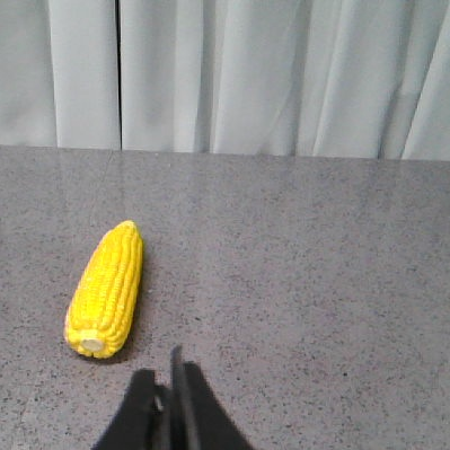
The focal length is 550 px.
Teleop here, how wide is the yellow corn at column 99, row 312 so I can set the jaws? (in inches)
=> Somewhere near 1.9in.
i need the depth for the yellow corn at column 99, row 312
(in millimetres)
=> It's 418mm away.
